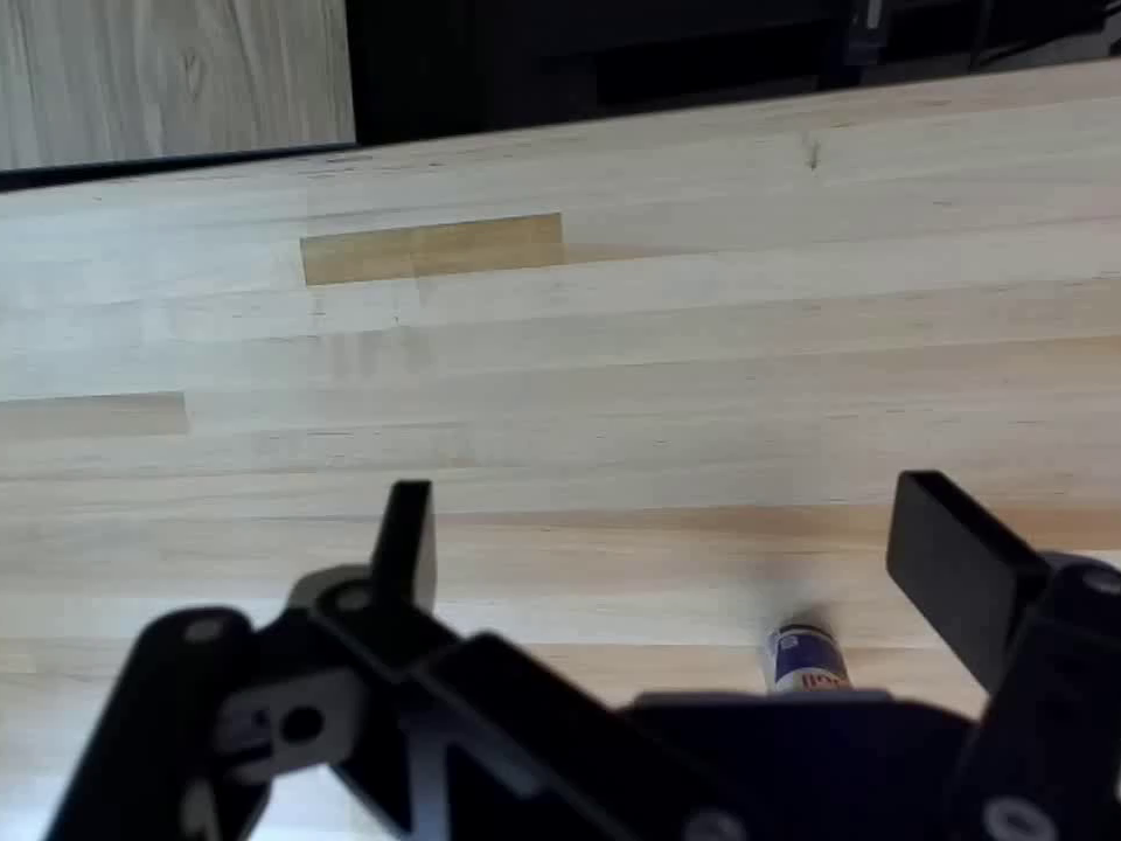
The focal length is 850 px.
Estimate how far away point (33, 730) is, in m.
0.755
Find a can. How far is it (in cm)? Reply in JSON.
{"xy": [802, 652], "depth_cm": 55.1}
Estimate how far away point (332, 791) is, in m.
0.698
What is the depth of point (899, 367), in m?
0.540
